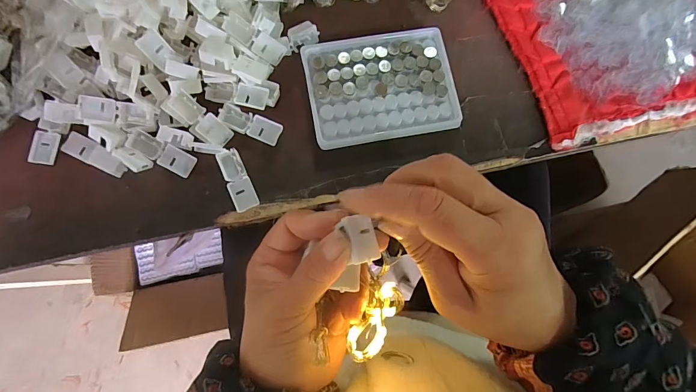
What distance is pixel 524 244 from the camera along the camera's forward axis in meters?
0.170

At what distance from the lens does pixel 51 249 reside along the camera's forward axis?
1.001ft

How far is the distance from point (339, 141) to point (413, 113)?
7.1 cm

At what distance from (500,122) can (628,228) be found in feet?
1.850

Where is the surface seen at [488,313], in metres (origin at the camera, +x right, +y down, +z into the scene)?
(0.071, 0.059, 0.184)

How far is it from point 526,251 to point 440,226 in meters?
0.041

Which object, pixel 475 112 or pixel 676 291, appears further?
pixel 676 291

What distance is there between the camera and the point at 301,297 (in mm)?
205

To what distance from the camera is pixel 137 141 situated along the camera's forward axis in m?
0.316

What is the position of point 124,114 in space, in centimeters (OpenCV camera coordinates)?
(-18.8, -6.9, 31.0)

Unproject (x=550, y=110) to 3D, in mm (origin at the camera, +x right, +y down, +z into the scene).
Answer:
(190, -80, 345)

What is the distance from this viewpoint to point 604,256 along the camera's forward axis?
215 millimetres

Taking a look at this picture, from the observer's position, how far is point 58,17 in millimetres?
295

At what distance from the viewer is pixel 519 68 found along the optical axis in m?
0.357

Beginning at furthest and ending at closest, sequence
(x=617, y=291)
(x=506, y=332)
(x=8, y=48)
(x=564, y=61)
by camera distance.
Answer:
(x=564, y=61) → (x=8, y=48) → (x=617, y=291) → (x=506, y=332)

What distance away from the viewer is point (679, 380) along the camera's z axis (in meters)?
0.201

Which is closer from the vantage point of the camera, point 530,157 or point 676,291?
point 530,157

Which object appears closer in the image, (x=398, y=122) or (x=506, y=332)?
(x=506, y=332)

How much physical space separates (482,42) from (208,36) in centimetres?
25.5

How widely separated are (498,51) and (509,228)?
0.839 ft

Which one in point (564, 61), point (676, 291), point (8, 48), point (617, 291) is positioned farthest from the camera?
point (676, 291)

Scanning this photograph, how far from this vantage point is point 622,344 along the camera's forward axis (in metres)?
0.185

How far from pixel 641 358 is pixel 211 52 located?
35.2cm
